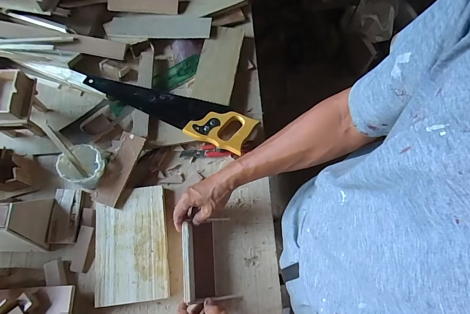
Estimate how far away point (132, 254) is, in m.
0.57
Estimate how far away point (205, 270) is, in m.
0.53
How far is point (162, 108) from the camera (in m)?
0.63
